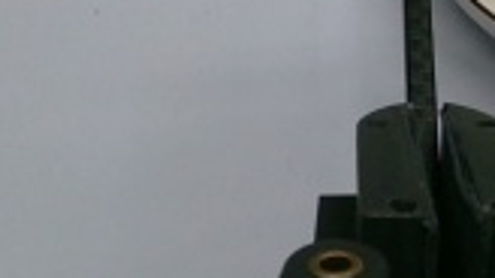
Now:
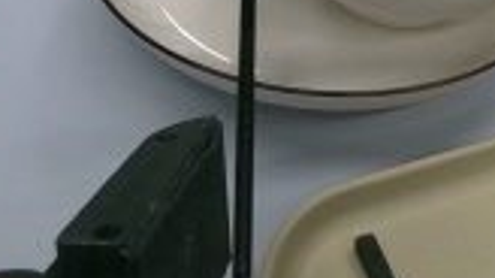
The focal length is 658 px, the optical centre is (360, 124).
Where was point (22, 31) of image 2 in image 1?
out of view
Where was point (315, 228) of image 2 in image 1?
out of view
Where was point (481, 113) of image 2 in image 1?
out of view
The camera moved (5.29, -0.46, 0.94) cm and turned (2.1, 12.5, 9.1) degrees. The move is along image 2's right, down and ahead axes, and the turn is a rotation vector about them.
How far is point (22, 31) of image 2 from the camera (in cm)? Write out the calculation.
In image 1: out of view, so can't triangulate
Estimated depth: about 24.2 cm
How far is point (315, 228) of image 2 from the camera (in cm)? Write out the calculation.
In image 1: out of view, so can't triangulate
Estimated depth: about 18.8 cm
